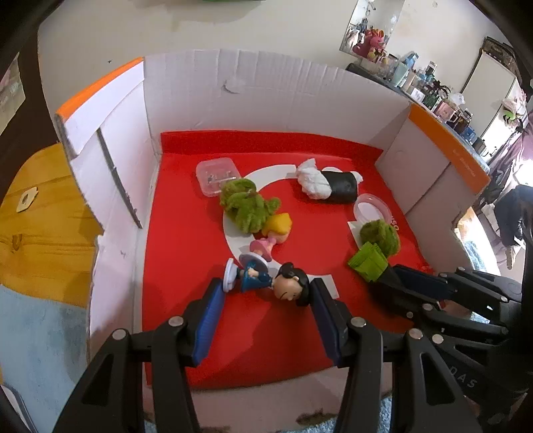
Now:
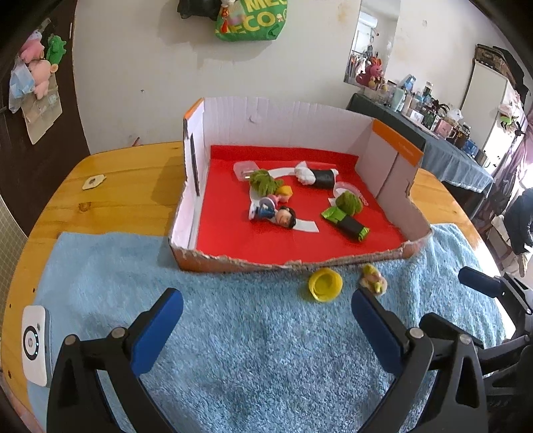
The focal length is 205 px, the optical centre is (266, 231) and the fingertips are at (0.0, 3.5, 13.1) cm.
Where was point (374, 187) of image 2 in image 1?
[404, 199]
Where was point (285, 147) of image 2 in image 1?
[281, 132]
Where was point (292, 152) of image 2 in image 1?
[292, 140]
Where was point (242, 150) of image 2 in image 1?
[212, 137]
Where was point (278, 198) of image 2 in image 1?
[272, 245]
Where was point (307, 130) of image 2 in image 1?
[317, 107]
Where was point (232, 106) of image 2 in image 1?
[193, 66]
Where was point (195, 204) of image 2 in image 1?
[133, 246]
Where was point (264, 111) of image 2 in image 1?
[250, 73]
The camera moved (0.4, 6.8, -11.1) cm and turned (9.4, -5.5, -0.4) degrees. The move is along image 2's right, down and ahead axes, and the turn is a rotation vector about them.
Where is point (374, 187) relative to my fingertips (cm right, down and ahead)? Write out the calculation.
Same point in image 1: (404, 199)
Lens distortion: too large to triangulate
Depth ≈ 29.7 cm
Right of the camera ≈ 17.6 cm
Down from the camera ≈ -7.1 cm
Offset = (right, down, depth) - fingertips = (17.6, -7.1, 29.7) - (0.0, 3.5, 13.1) = (17.6, -10.6, 16.6) cm
Between the fingers? no
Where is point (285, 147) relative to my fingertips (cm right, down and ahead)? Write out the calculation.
Same point in image 1: (281, 132)
Lens distortion: small
Without the rotation = (281, 132) rotated by (-9.4, 5.5, 0.4) degrees = (300, 170)
Parallax in y = 170 - 147 = 23 px
Pixels from centre = 170 - 231 = -61 px
Depth = (focal length * move down - pixels from centre * move ahead) / parallax = (205 * 6.8 - (-61) * (-11.1)) / 23 = (1394 - 677.1) / 23 = 716.9 / 23 = 31.2 cm
Right of the camera ≈ 3.0 cm
Down from the camera ≈ -13.6 cm
Offset = (right, down, depth) - fingertips = (3.0, -13.6, 31.2) - (0.0, 3.5, 13.1) = (3.0, -17.1, 18.1) cm
Between the fingers? no
